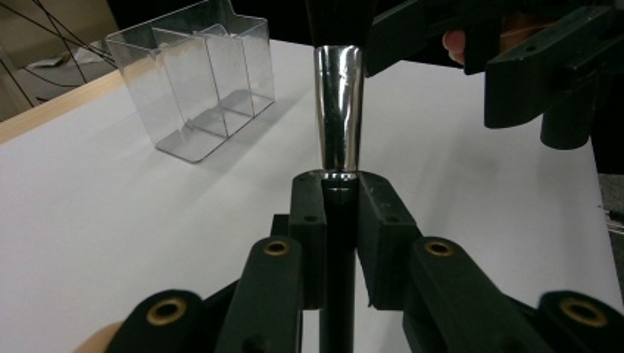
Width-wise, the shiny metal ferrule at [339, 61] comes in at 12 mm.
